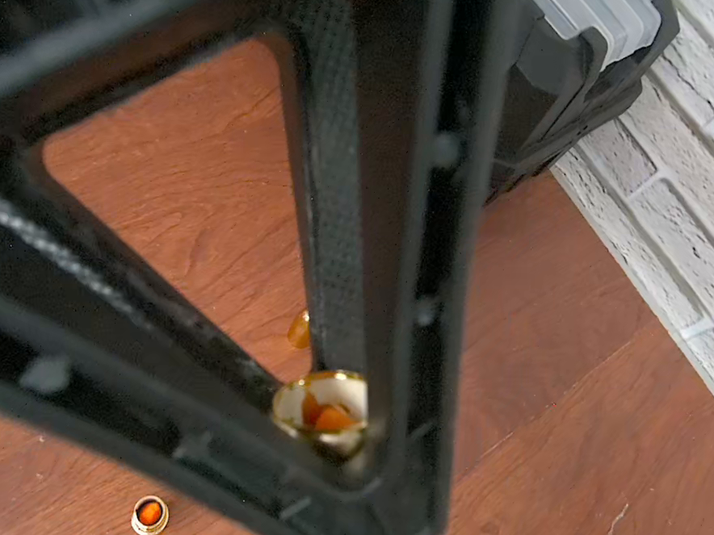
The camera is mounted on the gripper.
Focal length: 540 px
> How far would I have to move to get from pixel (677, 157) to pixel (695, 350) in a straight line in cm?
17.8
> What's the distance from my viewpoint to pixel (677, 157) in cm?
50.8
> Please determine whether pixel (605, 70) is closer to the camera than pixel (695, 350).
yes
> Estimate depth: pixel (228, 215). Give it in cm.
43.7
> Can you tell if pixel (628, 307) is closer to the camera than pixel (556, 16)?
no
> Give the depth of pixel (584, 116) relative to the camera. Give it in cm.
43.4
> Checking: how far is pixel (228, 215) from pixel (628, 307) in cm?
37.9
